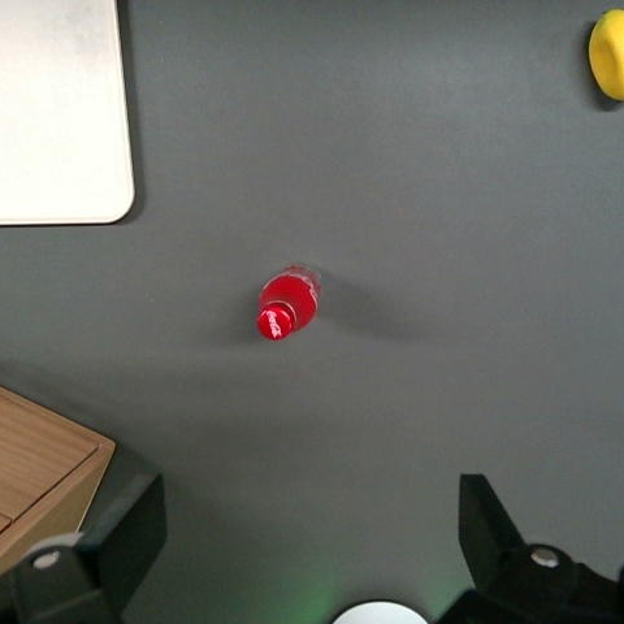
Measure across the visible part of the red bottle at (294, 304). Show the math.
True span ≈ 5.0 cm
Edge pixels: (260, 299), (316, 308)
Span in pixels = sqrt((316 - 260)^2 + (308 - 299)^2) = 57 px
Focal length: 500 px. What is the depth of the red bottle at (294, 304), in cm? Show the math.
Depth = focal length * true span / span in pixels = 500 * 5.0 / 57 = 43.9 cm
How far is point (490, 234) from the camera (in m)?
0.556
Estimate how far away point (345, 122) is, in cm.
53.2
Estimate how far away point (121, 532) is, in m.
0.113
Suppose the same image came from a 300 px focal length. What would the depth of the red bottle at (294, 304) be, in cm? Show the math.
Depth = focal length * true span / span in pixels = 300 * 5.0 / 57 = 26.3 cm
